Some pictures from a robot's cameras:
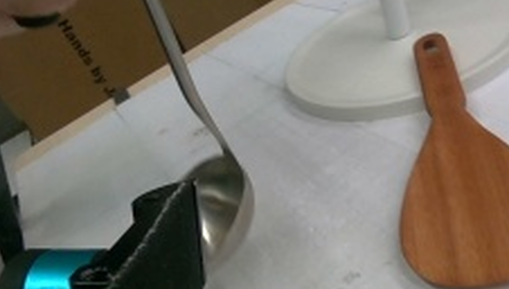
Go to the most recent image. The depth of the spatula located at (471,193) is 231 mm.
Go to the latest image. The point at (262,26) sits 595 mm from the camera.
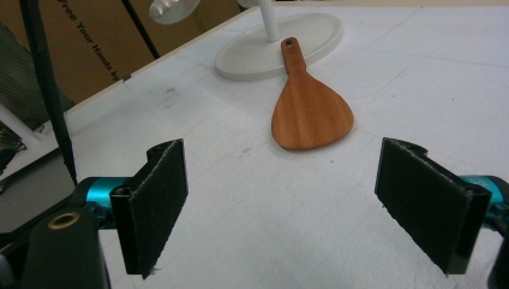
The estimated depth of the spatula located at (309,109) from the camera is 255 mm.
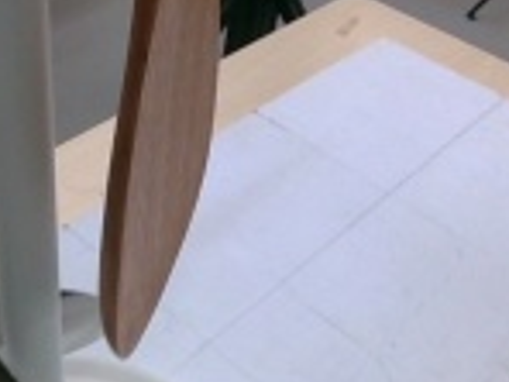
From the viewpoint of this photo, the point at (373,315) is 479 mm away.
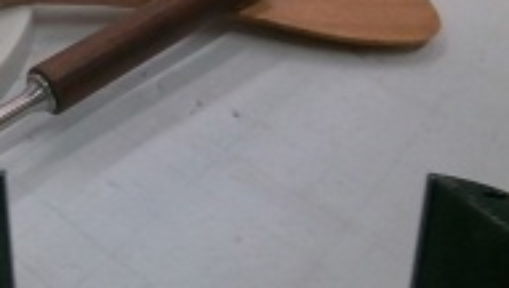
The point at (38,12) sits 235 mm from the camera.
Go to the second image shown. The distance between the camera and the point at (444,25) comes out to 311 mm.
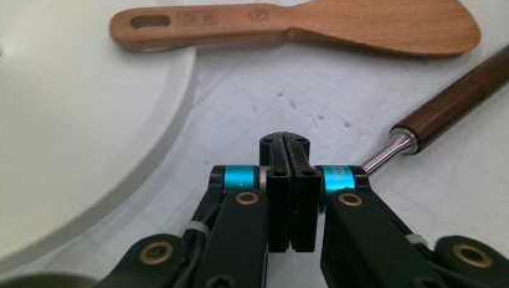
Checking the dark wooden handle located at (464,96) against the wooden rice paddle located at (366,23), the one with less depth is the dark wooden handle.
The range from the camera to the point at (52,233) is 99 mm.
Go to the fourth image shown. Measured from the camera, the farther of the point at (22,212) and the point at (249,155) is the point at (249,155).
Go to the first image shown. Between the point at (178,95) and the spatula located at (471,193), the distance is 355 mm.
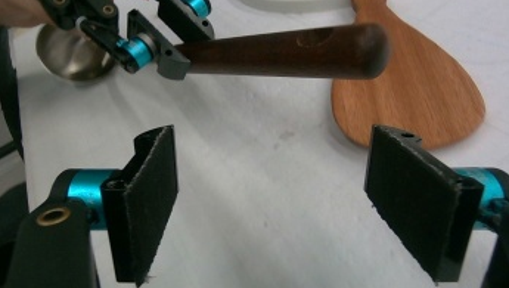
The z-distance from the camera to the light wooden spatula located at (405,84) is 186 mm.
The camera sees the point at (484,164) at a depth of 156 mm.
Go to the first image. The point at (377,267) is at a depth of 234 mm.
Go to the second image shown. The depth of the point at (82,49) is 1653 mm.
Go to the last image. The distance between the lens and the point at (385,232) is 147 mm.
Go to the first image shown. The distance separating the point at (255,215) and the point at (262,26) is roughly 338 mm.
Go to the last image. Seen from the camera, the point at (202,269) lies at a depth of 155 mm.
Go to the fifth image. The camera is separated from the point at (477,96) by 139 mm.
